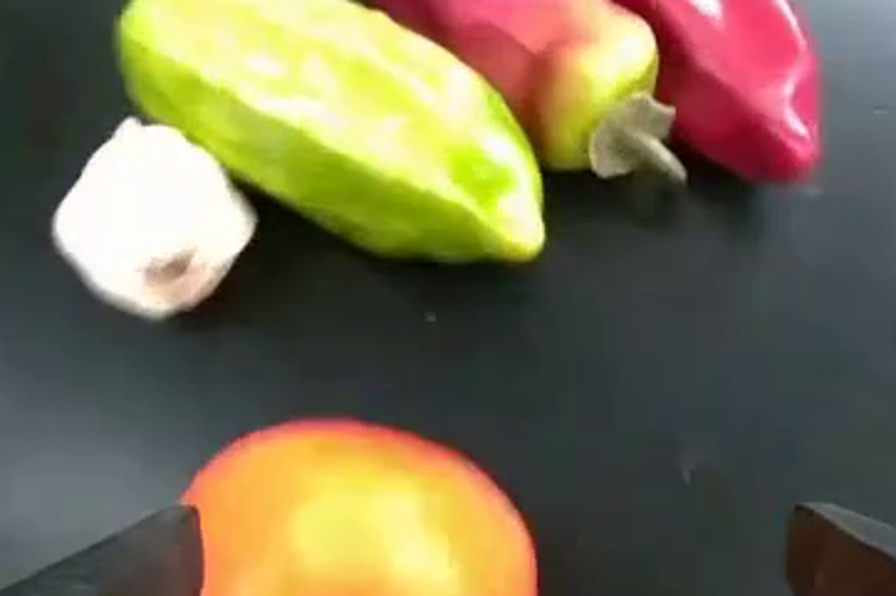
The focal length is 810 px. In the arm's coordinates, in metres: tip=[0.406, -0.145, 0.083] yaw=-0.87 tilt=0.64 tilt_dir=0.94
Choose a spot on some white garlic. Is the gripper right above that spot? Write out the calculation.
White garlic: pixel (154, 216)
Going straight down, the gripper lands at: (529, 558)
Error right in the image ≈ -0.086 m
Error up in the image ≈ 0.080 m
Image right, in the arm's axes = (cos(yaw), sin(yaw)) = (cos(-0.87), sin(-0.87)) = (0.645, -0.764)
Image up, in the arm's axes = (-sin(yaw), cos(yaw)) = (0.764, 0.645)
Move = error right × image right + error up × image up = -0.086 × (0.645, -0.764) + 0.080 × (0.764, 0.645) = (0.006, 0.117) m
New position = tip + move = (0.406, -0.145) + (0.006, 0.117) = (0.412, -0.028) m
Distance to move = √(0.006² + 0.117²) = 0.117 m
Lined up (within 0.02 m)? 0.117 ≥ 0.02, so no
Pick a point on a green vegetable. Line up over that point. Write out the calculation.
Green vegetable: pixel (332, 107)
Going straight down, the gripper lands at: (529, 558)
Error right in the image ≈ -0.040 m
Error up in the image ≈ 0.098 m
Image right, in the arm's axes = (cos(yaw), sin(yaw)) = (cos(-0.87), sin(-0.87)) = (0.645, -0.764)
Image up, in the arm's axes = (-sin(yaw), cos(yaw)) = (0.764, 0.645)
Move = error right × image right + error up × image up = -0.040 × (0.645, -0.764) + 0.098 × (0.764, 0.645) = (0.049, 0.094) m
New position = tip + move = (0.406, -0.145) + (0.049, 0.094) = (0.455, -0.051) m
Distance to move = √(0.049² + 0.094²) = 0.106 m
Already lined up (within 0.02 m)? 0.106 ≥ 0.02, so no
